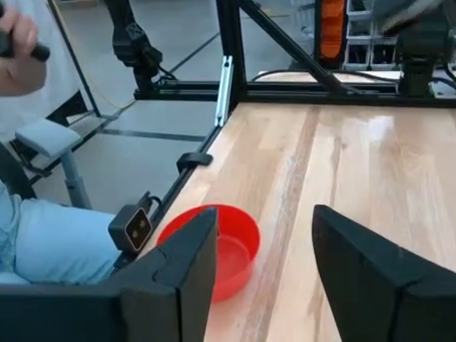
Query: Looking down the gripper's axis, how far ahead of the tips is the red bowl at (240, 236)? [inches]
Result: approximately 9.8 in
